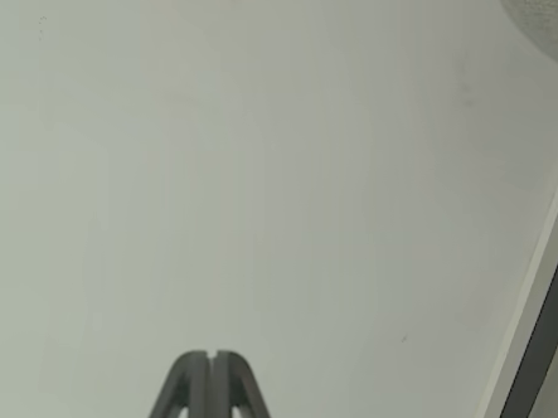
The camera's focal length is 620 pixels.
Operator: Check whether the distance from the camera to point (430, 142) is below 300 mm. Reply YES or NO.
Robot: NO
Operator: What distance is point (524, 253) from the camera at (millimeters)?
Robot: About 739 mm
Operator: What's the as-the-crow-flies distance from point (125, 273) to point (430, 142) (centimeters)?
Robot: About 34.9 cm
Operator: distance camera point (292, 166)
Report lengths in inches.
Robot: About 26.1 in
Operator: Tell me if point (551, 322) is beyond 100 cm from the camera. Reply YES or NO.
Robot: NO
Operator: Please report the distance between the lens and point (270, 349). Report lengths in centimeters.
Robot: About 72.5 cm
